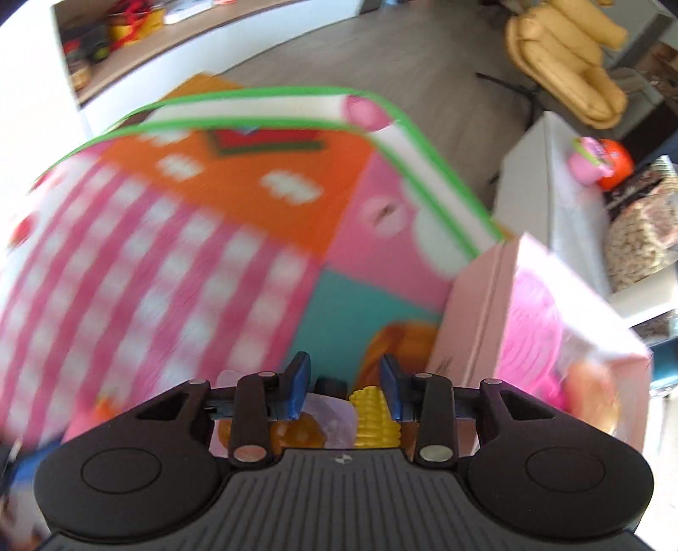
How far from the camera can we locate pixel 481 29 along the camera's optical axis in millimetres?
2074

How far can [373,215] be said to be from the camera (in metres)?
0.213

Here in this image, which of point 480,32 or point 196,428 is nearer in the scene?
point 196,428

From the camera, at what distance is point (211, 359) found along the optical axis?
154 millimetres

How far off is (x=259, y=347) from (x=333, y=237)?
0.083 m

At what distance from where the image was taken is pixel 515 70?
70.16 inches

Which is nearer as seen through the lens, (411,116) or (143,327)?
(143,327)

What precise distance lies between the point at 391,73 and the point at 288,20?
545mm

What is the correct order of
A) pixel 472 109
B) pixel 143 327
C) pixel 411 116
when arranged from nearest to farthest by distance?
pixel 143 327 → pixel 411 116 → pixel 472 109

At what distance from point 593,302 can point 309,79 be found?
126.2 cm

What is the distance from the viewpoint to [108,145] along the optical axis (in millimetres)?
174

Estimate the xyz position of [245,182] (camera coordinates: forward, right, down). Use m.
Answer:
(0.196, -0.065, -0.068)

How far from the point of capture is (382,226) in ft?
0.695

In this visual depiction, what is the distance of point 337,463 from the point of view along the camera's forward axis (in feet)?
0.176

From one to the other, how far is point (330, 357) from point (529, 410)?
4.58 inches

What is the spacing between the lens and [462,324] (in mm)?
167

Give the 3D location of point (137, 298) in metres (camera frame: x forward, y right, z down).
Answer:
(0.151, -0.116, 0.008)
